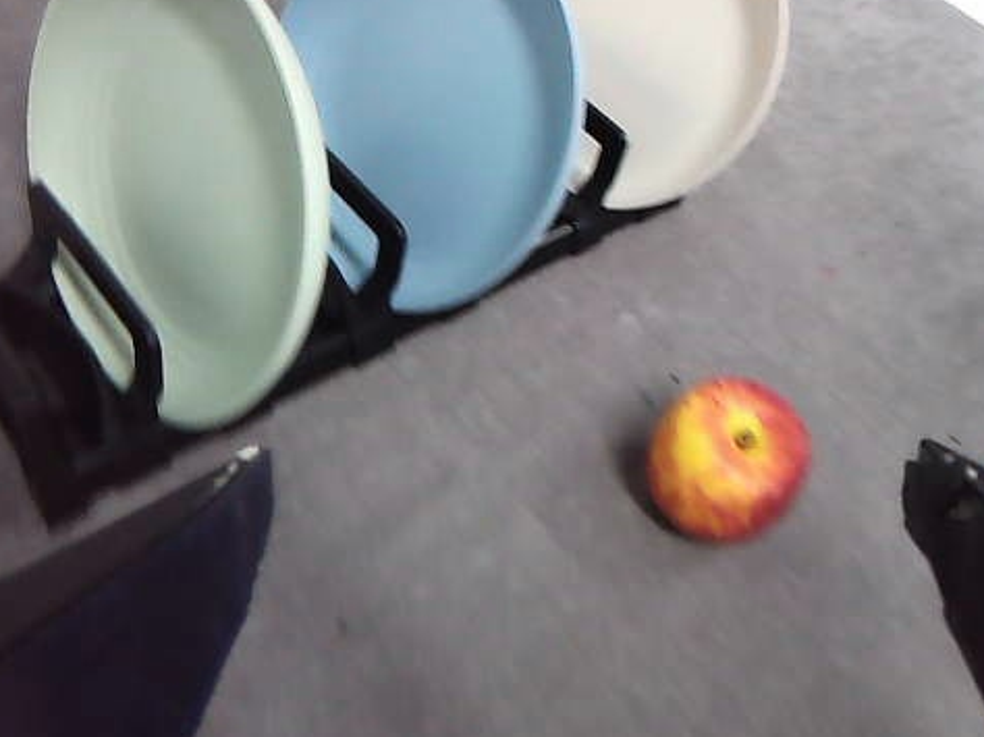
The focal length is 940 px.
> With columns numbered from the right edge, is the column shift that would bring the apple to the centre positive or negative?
positive
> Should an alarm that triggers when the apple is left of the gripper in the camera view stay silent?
yes
